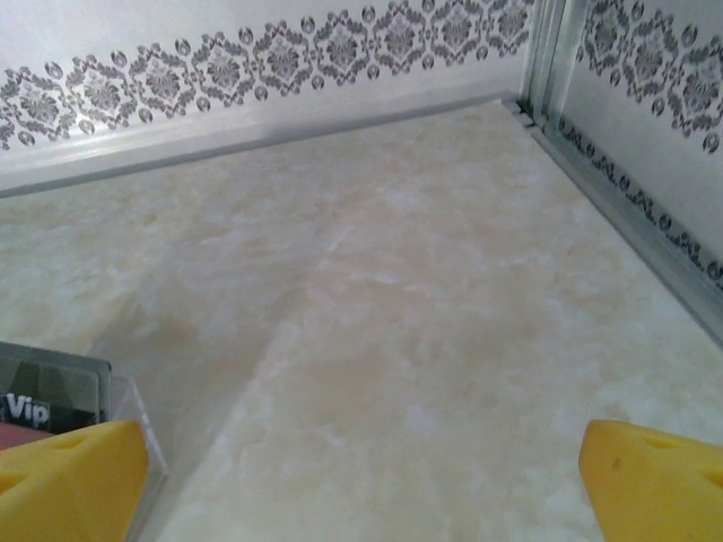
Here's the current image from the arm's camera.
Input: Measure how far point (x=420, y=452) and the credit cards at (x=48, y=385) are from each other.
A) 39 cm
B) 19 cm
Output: B
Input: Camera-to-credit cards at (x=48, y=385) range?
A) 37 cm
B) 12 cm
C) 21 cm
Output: C
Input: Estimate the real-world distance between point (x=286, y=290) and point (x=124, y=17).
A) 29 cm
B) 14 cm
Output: A
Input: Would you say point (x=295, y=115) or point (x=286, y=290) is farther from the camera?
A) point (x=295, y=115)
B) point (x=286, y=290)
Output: A
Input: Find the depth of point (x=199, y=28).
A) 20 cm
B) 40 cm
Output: B
